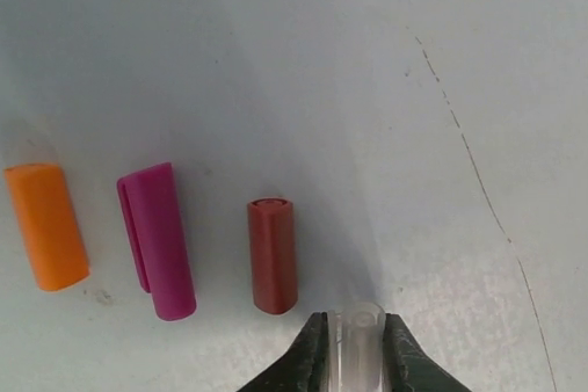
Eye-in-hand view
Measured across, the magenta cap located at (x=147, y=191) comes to 14 mm.
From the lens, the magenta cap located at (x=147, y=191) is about 122 mm away.
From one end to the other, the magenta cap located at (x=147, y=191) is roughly 41 mm.
